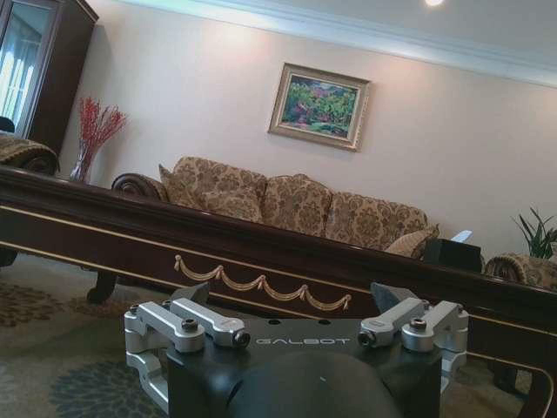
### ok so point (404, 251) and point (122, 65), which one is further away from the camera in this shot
point (122, 65)

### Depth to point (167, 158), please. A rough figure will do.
Depth: 3.0 metres.

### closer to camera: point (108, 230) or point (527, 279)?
I'd say point (108, 230).

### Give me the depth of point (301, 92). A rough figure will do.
Close to 3.0 metres.

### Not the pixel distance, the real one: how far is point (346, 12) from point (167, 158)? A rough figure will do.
Straight line: 2.0 metres.

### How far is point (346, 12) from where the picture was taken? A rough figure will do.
Estimated at 3.0 metres.

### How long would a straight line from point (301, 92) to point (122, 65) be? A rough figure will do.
They're about 1.7 metres apart.

